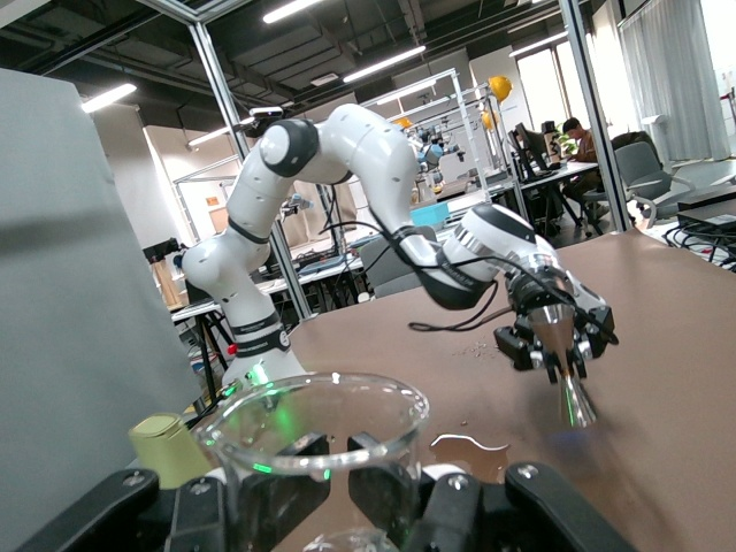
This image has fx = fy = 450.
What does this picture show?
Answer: It shows a white robot arm holding a metal cup over a brown table in a lab-like office, with a clear glass container held in the foreground.
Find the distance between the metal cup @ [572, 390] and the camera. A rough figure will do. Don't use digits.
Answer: fifty-six centimetres
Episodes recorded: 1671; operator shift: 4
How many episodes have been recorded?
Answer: 1671 episodes
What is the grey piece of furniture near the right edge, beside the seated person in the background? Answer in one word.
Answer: Chair
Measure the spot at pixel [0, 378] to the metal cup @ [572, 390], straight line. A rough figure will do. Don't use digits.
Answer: one hundred forty-four centimetres
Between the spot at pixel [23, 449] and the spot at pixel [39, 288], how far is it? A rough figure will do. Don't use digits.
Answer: forty-eight centimetres
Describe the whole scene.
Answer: A white robot arm reaches over a brown table and holds a shiny metal hourglass-shaped cup in its black gripper. In the foreground, black gripper fingers hold a clear glass container, with a yellowish-green cup nearby and a small puddle on the table. Behind them is an office or lab with desks, metal frames, chairs and a person sitting at a desk.
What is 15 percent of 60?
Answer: It is 9
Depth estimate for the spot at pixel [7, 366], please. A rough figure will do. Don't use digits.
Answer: one hundred twenty-four centimetres
